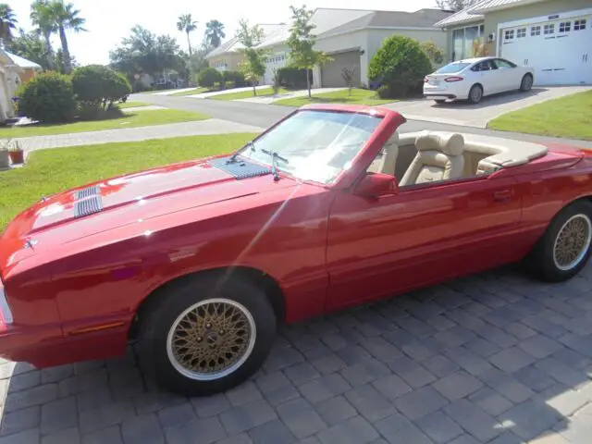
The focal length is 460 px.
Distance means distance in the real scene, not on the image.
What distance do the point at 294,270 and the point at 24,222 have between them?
181cm

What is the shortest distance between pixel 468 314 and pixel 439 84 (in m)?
15.9

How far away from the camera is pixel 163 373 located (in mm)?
2557

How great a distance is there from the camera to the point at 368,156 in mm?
2908

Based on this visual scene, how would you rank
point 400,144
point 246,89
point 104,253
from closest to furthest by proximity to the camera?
point 104,253, point 400,144, point 246,89

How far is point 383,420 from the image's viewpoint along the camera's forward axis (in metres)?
2.46

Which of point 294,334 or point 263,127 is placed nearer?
point 294,334

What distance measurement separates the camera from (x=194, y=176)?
337 cm

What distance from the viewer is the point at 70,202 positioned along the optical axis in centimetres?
319

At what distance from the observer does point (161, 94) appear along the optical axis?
53.2 meters

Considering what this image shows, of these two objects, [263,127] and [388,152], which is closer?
[388,152]

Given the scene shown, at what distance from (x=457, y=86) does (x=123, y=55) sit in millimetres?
67849

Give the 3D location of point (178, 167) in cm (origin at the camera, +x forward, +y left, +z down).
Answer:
(376, 96, -44)

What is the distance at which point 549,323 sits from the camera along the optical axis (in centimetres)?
333

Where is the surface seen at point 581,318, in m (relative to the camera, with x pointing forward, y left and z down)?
(3.36, -2.07, 0.70)

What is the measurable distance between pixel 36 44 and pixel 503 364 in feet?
242

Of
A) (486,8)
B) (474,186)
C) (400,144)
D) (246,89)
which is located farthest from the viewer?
(246,89)

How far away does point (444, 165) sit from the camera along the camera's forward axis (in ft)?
12.1

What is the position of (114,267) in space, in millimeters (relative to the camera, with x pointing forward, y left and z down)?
(2289, 898, 226)

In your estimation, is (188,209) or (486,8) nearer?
(188,209)

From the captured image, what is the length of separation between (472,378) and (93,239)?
2296 mm

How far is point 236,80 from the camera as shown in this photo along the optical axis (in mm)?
51312

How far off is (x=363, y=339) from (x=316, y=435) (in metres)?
0.95
